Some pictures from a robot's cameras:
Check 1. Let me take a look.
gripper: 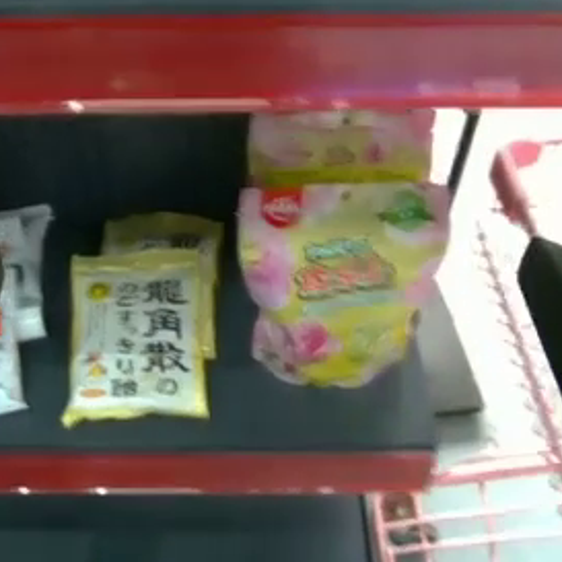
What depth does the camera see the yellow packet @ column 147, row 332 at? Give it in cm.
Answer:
64.6
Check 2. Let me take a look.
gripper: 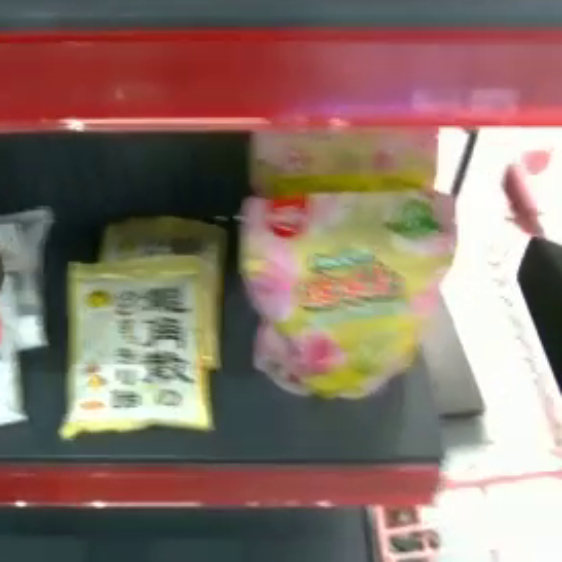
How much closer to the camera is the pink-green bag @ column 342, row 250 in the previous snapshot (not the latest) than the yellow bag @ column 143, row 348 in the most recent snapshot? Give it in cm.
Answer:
8.5
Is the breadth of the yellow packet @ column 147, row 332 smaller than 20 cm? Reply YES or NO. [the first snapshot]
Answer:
YES
